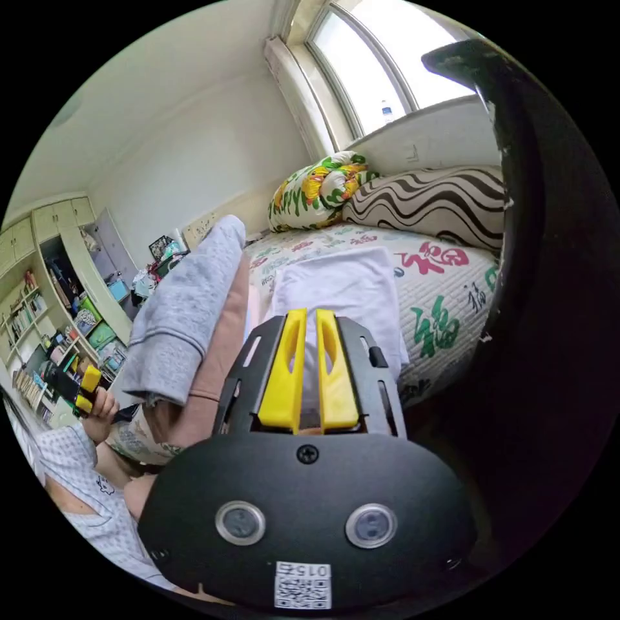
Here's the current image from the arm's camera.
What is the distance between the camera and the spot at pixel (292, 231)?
2.01 metres
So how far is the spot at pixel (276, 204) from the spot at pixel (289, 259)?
1.27 metres
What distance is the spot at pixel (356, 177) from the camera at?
1.20 metres
